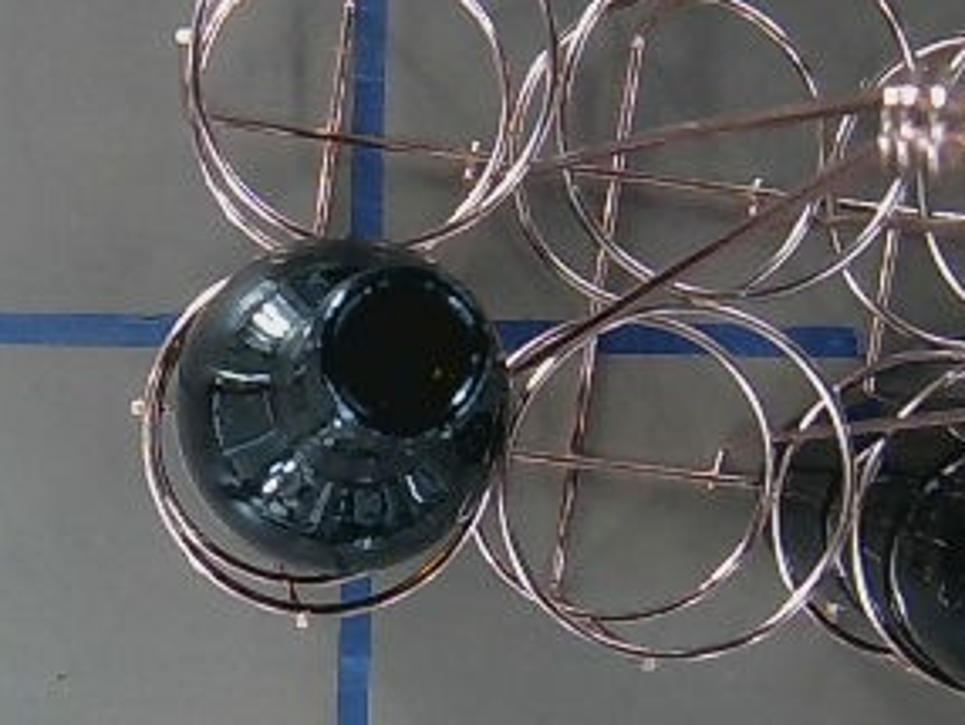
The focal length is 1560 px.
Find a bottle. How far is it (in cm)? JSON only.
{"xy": [342, 386], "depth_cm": 23.2}
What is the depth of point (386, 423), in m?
0.232
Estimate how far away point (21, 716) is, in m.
0.496
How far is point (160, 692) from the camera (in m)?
0.496
